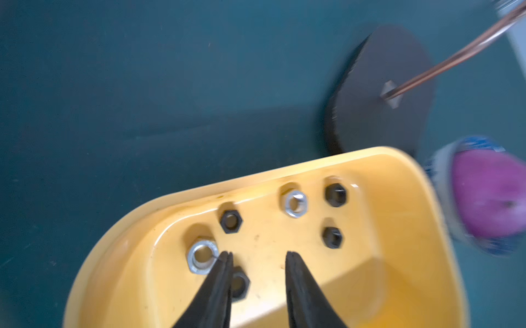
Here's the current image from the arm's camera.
I need the approach-axis distance from the fingertips to the black nut near column 231, row 221.
Options: 25 mm | 38 mm | 57 mm | 17 mm
Answer:
57 mm
How far left or right of the fingertips is the black nut near column 231, row 221?
Options: left 25 mm | right 25 mm
Answer:
left 25 mm
